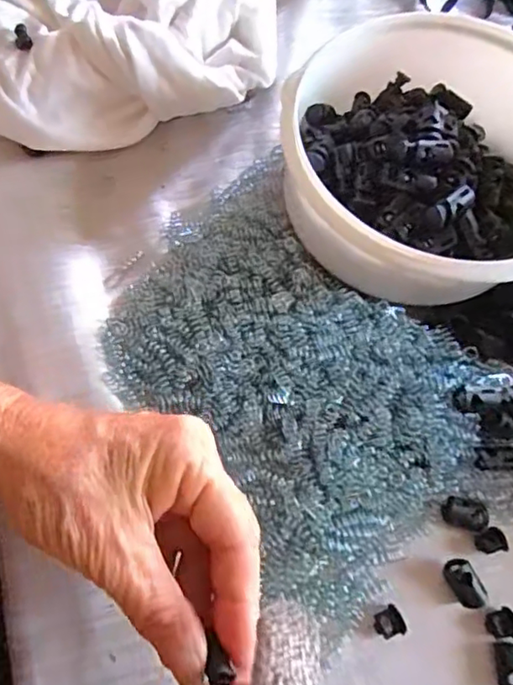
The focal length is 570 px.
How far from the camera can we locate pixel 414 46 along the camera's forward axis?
0.339 metres

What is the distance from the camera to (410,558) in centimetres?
32.1

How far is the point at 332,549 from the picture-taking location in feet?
1.007

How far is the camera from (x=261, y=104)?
38.8 centimetres

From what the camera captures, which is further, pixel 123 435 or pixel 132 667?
pixel 132 667

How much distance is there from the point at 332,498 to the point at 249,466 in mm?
43

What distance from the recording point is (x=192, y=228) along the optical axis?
34.7 cm

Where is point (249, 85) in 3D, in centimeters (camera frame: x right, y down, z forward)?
(-0.4, -17.2, 36.5)

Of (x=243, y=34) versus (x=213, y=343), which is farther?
(x=243, y=34)

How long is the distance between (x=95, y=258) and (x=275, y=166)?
0.136 m

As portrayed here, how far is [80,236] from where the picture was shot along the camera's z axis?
33.6cm

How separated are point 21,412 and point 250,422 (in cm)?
12.9

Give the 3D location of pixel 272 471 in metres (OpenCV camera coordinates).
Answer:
(0.006, 0.064, 0.310)

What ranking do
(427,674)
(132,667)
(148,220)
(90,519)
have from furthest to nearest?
1. (148,220)
2. (427,674)
3. (132,667)
4. (90,519)

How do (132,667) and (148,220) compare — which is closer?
(132,667)

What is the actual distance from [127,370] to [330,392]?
0.108m

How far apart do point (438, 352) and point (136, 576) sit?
19.7cm

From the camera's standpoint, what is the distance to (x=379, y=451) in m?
0.313

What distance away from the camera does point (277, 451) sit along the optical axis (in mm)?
311

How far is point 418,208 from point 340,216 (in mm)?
48

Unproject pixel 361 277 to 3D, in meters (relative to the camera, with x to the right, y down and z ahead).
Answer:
(0.055, -0.037, 0.321)

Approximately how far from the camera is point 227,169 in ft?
1.211

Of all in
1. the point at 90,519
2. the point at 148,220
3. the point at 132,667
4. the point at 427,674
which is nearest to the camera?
the point at 90,519
